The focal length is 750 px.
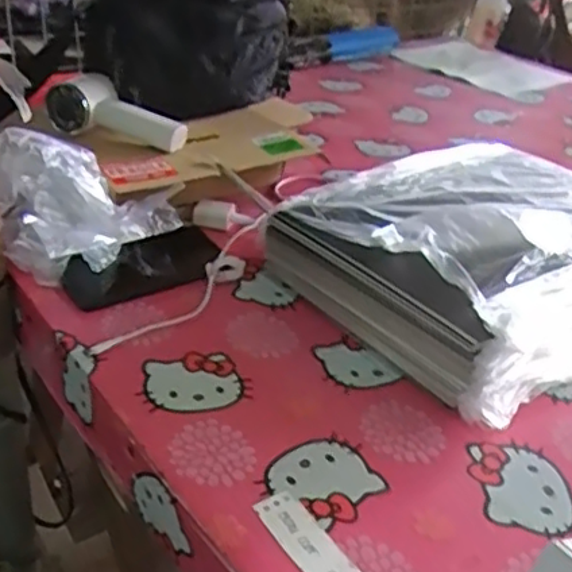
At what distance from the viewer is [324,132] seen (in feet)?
3.783

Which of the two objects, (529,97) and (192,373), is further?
(529,97)

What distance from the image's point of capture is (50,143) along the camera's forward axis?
26.65 inches

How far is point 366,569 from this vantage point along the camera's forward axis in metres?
0.479

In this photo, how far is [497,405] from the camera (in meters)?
0.590

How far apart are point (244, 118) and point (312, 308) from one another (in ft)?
1.111

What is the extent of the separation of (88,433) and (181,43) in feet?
1.633

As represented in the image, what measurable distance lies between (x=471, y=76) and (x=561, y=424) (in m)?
0.941

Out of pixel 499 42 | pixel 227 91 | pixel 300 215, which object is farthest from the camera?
pixel 499 42

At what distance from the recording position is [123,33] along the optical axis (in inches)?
33.31

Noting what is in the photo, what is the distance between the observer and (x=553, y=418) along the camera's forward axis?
24.48 inches

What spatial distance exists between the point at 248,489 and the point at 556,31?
1.663 metres

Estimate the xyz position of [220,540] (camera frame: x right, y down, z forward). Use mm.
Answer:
(-44, 169, 497)

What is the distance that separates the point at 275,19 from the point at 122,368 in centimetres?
54.0

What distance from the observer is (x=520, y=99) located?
1.369 m

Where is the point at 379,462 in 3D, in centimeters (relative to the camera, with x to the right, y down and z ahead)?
(7.0, 13.2, 56.4)

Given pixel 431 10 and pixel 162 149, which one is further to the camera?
pixel 431 10

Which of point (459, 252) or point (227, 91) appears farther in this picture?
point (227, 91)

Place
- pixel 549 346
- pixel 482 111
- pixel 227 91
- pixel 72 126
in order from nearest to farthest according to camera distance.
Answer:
pixel 549 346 → pixel 72 126 → pixel 227 91 → pixel 482 111

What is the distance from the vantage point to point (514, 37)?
1.787 meters

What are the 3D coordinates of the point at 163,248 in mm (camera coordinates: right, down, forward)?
(-134, -41, 821)

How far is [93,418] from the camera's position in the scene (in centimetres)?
63.6

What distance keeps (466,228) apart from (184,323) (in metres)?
0.266
